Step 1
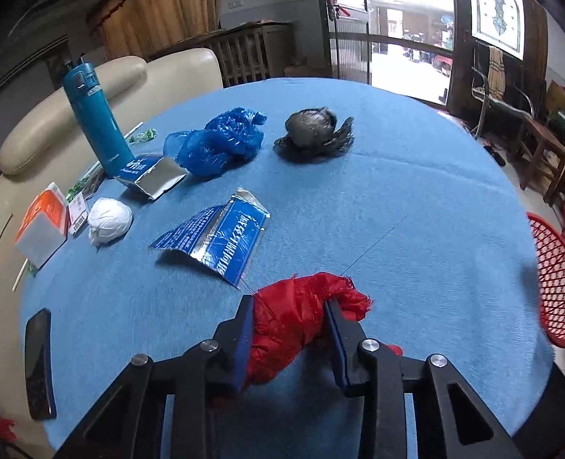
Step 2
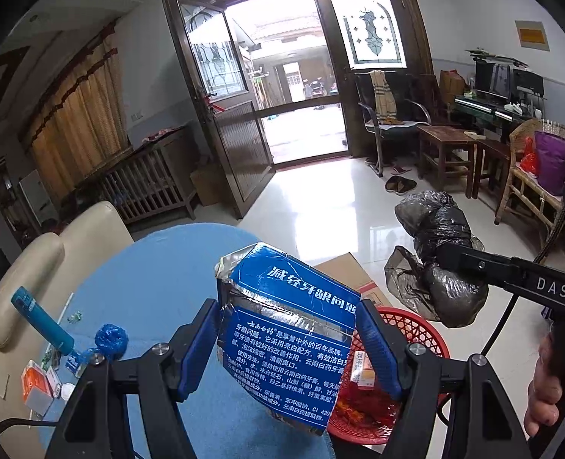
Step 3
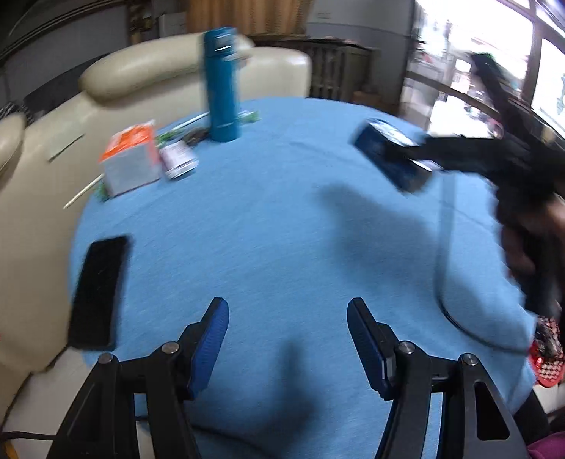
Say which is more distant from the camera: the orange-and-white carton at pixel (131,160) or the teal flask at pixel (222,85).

I'd go with the teal flask.

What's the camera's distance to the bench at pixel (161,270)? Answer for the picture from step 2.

554 mm from the camera.

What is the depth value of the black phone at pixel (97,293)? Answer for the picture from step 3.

Looks like 180 mm.

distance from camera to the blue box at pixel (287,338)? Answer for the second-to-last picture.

Close to 97 mm.

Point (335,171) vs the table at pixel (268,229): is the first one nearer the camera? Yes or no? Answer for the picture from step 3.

no

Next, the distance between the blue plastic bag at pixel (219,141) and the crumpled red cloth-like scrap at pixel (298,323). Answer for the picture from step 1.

About 217 mm.

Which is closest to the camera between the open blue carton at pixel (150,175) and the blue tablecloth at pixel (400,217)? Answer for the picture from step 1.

It's the blue tablecloth.

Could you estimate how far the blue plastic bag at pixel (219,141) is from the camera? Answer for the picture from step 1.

It's about 245 mm away.

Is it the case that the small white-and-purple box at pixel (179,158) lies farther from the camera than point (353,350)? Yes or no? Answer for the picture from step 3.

yes

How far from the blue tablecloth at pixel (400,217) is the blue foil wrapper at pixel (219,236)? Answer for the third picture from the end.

Looks like 159 mm.

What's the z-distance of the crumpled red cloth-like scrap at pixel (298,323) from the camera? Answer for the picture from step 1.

Approximately 103 mm.

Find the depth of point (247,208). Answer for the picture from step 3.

It's about 284 mm away.

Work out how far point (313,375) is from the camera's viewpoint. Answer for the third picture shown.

Depth: 152 mm.

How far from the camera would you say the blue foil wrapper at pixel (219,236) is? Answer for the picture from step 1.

Close to 178 mm.

